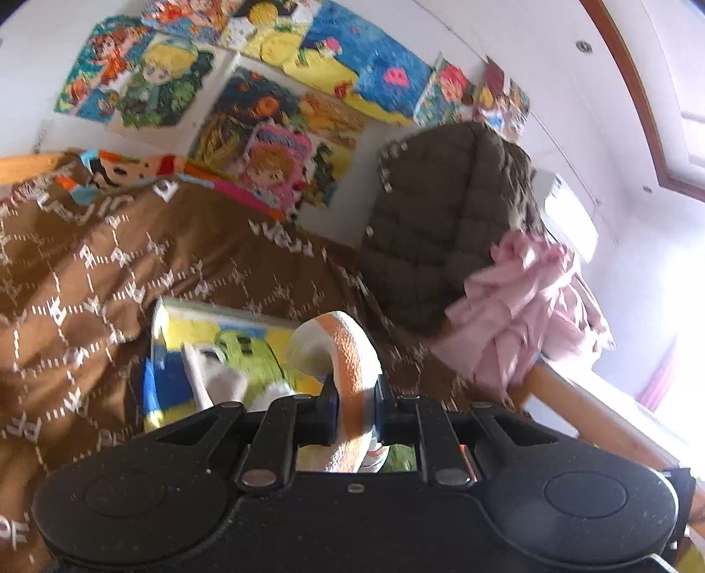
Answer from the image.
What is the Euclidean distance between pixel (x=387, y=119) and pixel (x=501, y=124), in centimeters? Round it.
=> 64 centimeters
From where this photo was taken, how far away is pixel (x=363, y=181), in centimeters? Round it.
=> 118 centimeters
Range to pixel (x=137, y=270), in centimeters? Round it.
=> 43 centimeters
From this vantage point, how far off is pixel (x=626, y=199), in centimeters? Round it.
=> 220 centimeters
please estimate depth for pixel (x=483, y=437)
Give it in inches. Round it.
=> 3 inches
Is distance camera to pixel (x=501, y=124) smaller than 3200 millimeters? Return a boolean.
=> true
